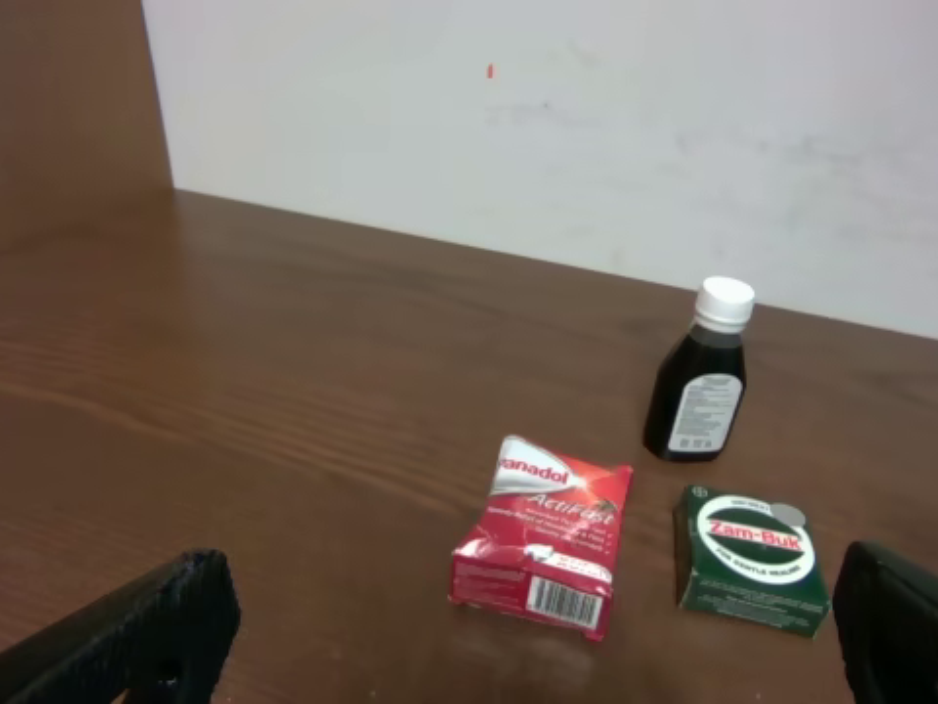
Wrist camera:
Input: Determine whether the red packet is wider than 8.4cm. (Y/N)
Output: N
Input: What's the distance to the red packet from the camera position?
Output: It's about 27.4cm away.
